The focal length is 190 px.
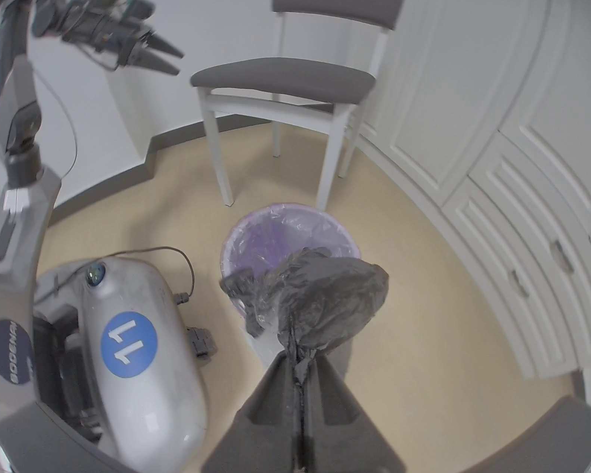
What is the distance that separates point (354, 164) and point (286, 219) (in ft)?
2.29

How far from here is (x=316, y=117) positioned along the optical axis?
1.118ft

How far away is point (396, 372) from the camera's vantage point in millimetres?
404

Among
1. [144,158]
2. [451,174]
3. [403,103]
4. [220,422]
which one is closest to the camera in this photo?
[220,422]

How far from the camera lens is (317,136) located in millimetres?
1054

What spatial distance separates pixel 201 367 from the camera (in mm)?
389

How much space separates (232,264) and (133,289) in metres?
0.17

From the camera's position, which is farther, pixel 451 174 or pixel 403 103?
pixel 403 103

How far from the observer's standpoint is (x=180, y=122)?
88.9 cm

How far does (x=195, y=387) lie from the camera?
0.21 meters

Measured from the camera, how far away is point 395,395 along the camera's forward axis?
36.8 centimetres

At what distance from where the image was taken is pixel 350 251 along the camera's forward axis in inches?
13.05

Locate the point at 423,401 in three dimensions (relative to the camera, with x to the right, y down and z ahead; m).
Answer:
(0.348, 0.440, 0.350)

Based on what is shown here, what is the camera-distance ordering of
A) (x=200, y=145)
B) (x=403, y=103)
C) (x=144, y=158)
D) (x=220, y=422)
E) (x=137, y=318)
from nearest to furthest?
(x=137, y=318), (x=220, y=422), (x=403, y=103), (x=144, y=158), (x=200, y=145)

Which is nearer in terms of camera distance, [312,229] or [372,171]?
[312,229]

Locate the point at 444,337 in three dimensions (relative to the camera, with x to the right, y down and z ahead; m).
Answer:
(0.462, 0.304, 0.455)

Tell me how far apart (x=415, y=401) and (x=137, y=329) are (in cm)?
64.3

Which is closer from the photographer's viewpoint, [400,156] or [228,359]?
[228,359]

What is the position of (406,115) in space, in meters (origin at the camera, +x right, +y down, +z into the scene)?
(0.446, -0.501, 0.653)

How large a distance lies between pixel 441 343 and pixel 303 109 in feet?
2.35

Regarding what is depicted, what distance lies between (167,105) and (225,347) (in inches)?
44.80

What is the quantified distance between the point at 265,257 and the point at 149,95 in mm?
1046

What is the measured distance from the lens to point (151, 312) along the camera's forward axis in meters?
0.24
